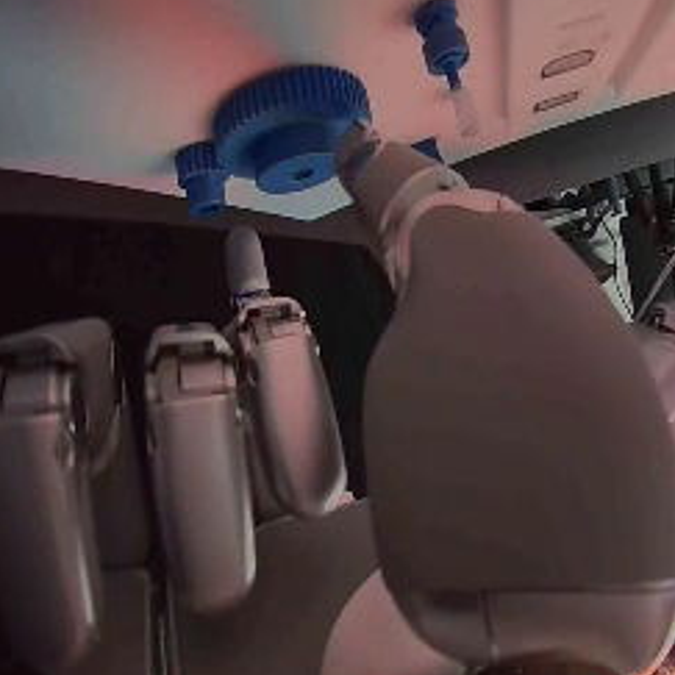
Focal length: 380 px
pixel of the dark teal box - not in frame
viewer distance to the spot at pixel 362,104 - 12 cm
